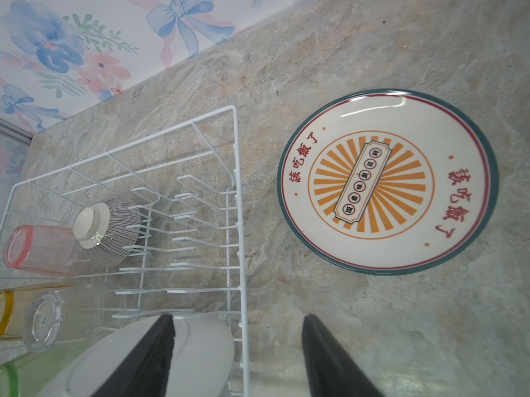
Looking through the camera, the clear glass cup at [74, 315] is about 11.1 inches away.
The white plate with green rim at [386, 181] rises 1.4 inches from the counter.
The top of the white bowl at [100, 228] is 3.4 inches above the counter.
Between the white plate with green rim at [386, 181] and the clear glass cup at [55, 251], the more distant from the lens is the clear glass cup.
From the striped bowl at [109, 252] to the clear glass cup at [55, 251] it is 4.2 inches.
